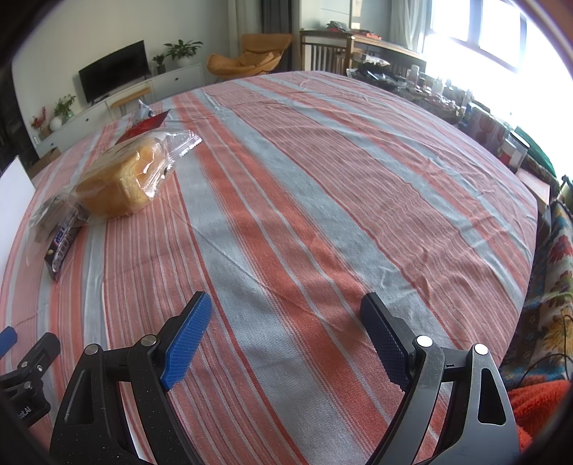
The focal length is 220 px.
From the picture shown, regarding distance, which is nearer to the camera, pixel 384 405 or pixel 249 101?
pixel 384 405

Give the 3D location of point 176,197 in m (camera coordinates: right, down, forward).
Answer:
(-0.095, -0.035, 0.177)

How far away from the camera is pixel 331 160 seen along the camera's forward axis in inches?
8.15

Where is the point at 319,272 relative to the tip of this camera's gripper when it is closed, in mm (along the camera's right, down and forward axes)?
(20, -15, 2)

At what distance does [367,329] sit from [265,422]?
70 mm

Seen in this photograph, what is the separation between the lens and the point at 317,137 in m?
0.239

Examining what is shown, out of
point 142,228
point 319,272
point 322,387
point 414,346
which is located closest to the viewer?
point 414,346

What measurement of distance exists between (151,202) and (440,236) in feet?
0.823

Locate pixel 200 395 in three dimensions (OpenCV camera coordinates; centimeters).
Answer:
(-4.3, 8.1, 8.6)

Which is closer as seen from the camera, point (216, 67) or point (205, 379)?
point (205, 379)

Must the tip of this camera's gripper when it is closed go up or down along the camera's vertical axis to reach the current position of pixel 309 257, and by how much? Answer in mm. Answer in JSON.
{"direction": "up", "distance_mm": 24}

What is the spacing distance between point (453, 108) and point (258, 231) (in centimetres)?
71.6

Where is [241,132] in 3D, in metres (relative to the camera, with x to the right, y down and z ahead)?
(-0.052, -0.129, 0.250)

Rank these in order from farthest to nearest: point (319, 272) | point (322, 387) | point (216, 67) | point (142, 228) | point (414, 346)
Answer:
1. point (216, 67)
2. point (142, 228)
3. point (319, 272)
4. point (322, 387)
5. point (414, 346)

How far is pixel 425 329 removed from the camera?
0.340 feet

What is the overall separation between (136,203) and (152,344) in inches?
5.35

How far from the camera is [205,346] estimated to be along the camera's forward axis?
0.103 metres

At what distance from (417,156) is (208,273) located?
263 mm

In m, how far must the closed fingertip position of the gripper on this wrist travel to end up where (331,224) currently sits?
0.062

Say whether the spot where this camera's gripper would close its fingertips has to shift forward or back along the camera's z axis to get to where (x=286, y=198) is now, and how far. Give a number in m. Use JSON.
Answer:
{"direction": "forward", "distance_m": 0.043}

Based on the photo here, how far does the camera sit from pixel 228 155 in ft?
0.710

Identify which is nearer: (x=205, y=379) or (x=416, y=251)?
(x=205, y=379)

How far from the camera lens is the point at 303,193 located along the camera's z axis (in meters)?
0.175

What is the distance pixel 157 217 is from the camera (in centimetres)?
16.3

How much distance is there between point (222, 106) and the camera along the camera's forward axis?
32.5 cm

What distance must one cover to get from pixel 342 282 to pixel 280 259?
41 mm

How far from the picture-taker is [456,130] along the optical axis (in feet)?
1.045
